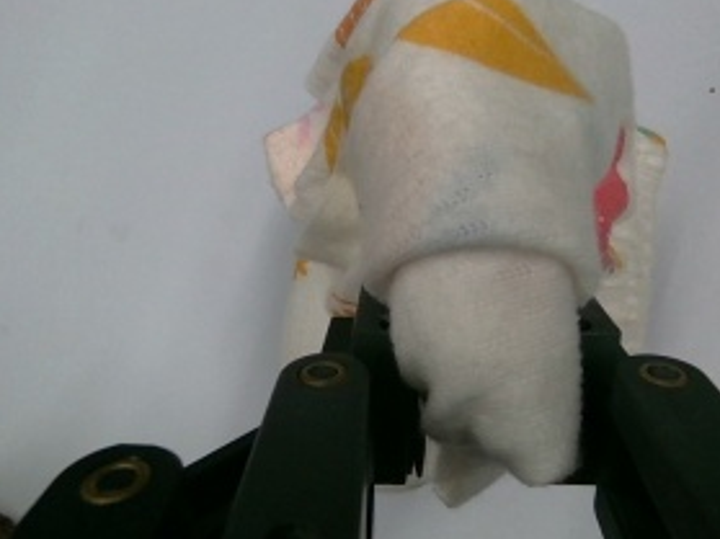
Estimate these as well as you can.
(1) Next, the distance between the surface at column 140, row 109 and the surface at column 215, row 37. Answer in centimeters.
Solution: 4.5 cm
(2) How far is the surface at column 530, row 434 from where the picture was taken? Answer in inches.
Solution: 2.9 in
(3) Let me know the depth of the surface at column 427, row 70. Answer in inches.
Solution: 3.1 in
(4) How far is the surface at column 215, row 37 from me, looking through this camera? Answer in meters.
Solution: 0.250 m
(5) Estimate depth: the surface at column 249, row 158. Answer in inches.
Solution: 9.3 in
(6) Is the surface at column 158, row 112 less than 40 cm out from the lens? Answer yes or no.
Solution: Yes
